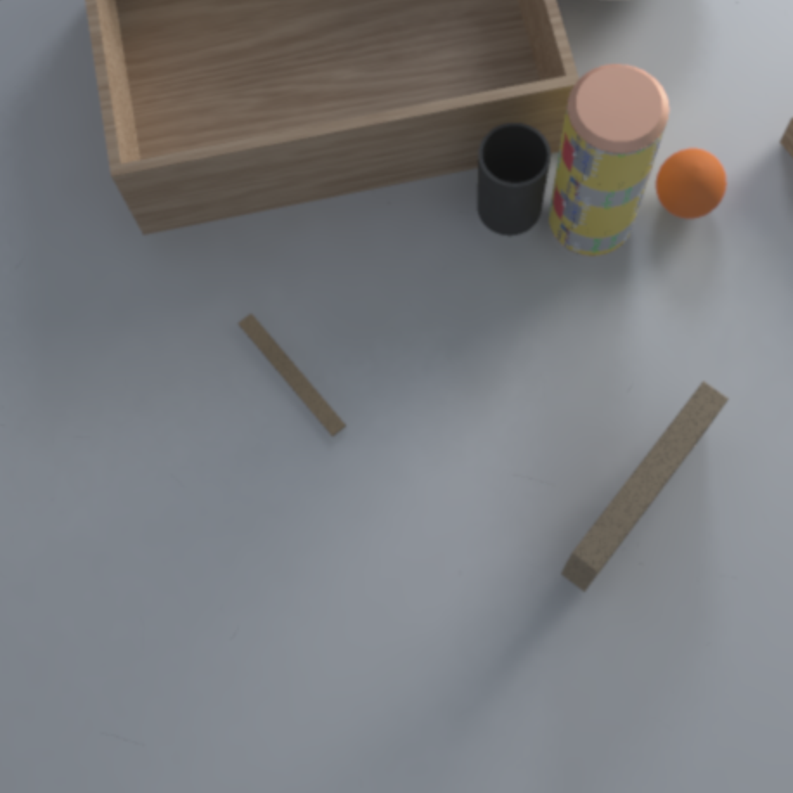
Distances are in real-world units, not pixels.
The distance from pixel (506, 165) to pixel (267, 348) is 18.7 cm.
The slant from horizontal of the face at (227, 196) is 90°.
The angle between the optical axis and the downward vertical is 19°.
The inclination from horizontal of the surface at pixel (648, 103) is 0°.
